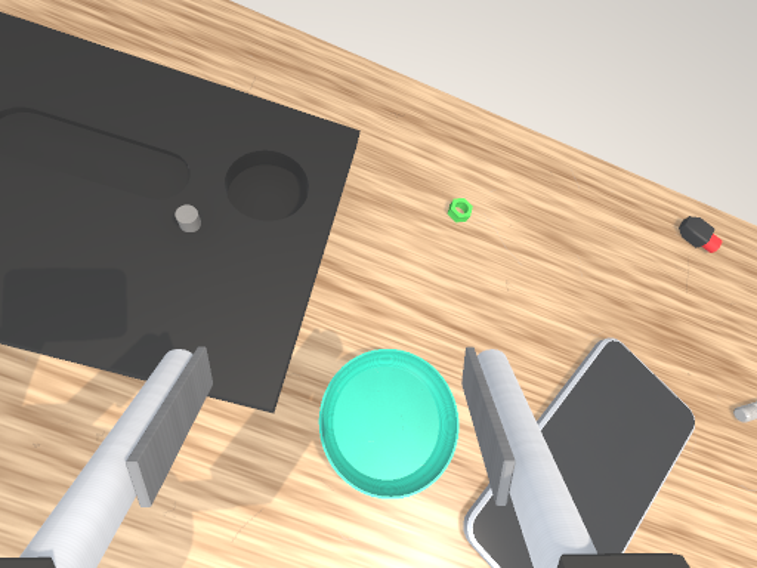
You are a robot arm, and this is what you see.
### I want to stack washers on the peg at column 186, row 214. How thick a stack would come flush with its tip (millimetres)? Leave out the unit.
9

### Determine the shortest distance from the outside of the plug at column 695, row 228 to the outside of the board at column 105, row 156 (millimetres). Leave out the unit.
228

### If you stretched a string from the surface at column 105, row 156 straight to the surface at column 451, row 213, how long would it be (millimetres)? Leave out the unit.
190

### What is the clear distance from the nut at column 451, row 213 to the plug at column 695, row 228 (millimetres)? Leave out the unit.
153

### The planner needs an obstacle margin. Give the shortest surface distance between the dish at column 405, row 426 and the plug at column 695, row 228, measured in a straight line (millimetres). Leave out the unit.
209

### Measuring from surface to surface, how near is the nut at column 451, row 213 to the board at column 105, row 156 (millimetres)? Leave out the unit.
65

